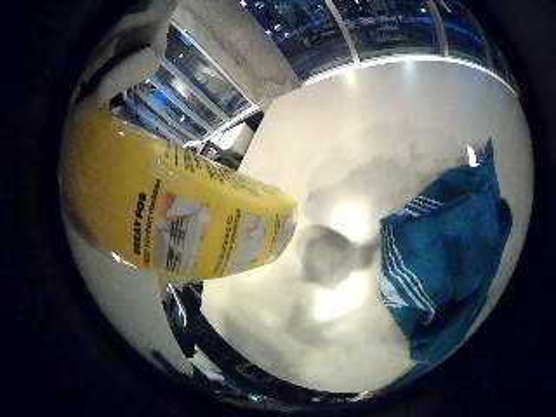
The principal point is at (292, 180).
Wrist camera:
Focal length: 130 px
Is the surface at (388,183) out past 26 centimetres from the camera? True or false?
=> false
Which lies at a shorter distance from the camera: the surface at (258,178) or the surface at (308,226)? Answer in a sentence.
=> Looking at the surface at (258,178) and the surface at (308,226), the camera sits closer to the surface at (308,226).
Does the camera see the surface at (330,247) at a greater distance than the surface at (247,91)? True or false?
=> false
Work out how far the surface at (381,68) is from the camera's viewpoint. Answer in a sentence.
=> In this image, the depth of the surface at (381,68) is roughly 32.5 centimetres.
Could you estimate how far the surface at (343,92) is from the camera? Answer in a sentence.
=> Seen from the camera, the surface at (343,92) lies at a depth of 35.5 centimetres.
